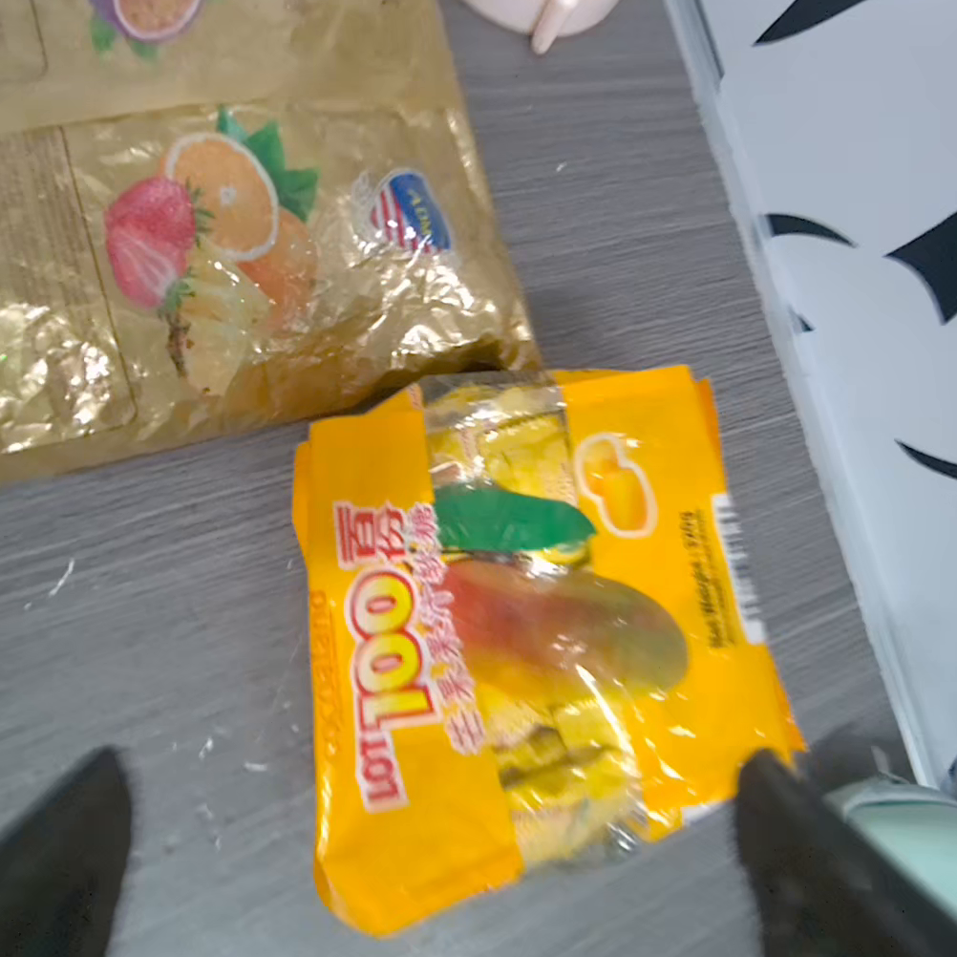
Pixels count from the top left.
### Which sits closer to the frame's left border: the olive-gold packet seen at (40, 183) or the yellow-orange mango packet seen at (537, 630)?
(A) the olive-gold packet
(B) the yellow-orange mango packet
A

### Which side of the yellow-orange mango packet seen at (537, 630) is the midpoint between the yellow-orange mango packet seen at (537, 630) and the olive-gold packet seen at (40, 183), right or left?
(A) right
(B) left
B

